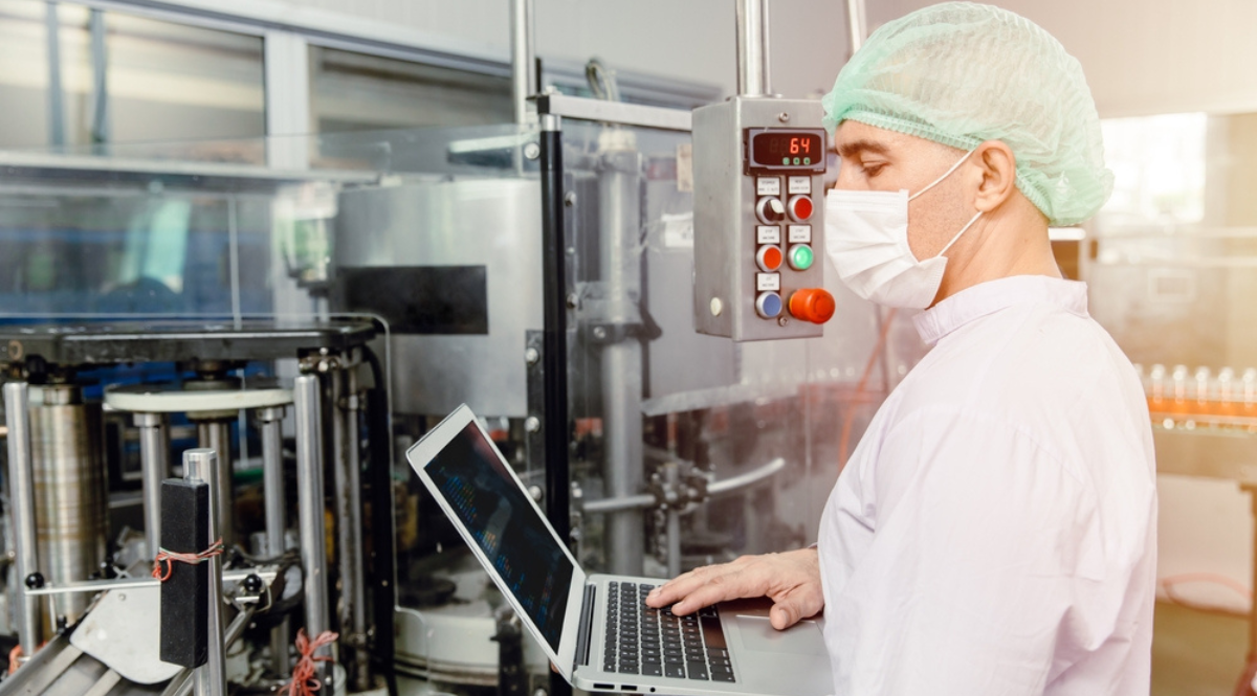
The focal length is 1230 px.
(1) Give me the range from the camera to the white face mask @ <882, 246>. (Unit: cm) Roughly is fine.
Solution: 130 cm
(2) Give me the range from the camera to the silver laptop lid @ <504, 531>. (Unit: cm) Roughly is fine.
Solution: 140 cm
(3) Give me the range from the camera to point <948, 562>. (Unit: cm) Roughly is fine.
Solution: 107 cm
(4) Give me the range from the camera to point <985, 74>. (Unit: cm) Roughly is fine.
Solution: 124 cm
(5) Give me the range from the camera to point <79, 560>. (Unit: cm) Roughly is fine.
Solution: 182 cm
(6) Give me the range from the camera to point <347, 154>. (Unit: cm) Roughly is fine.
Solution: 208 cm
